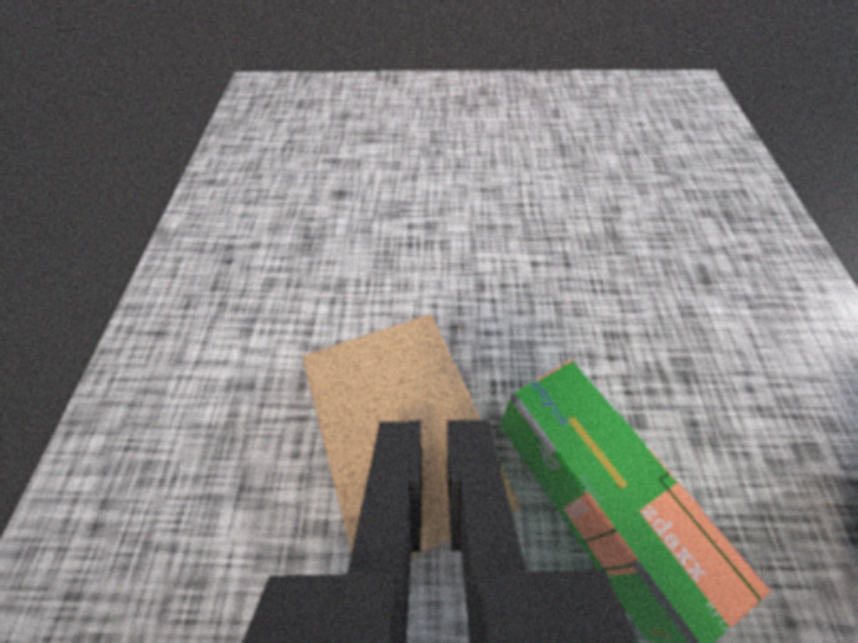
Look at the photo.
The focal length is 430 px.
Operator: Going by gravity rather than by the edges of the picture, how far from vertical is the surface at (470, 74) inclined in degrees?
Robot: about 86 deg
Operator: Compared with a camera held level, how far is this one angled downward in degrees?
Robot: about 57 deg
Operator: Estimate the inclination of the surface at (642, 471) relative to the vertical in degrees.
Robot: about 90 deg
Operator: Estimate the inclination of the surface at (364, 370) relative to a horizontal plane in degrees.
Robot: about 0 deg
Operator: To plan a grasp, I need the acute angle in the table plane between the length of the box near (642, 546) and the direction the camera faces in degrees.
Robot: about 29 deg
